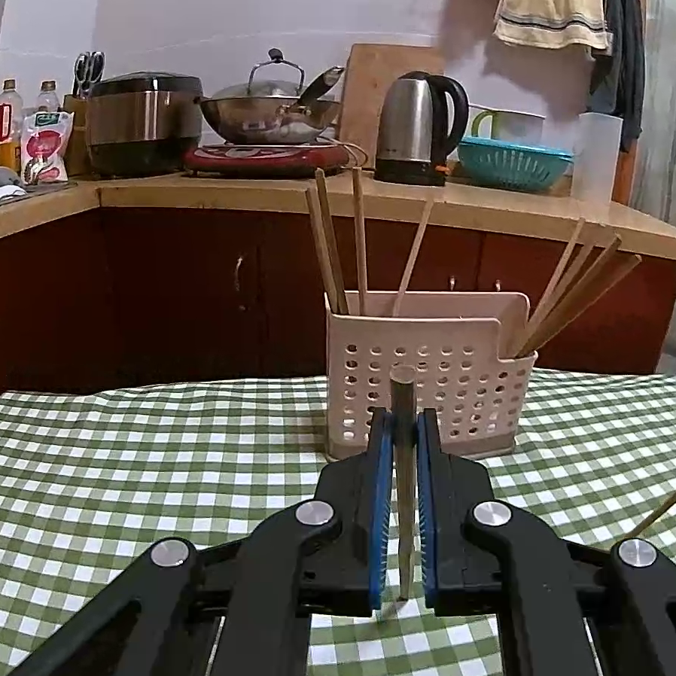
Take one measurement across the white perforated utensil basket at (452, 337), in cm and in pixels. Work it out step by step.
Real size ≈ 17.8 cm
Edge pixels: (327, 375), (529, 375)
Apparent size = 529 - 327 = 202 px
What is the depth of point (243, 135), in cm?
88.1
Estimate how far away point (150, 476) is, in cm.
34.6
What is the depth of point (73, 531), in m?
0.262
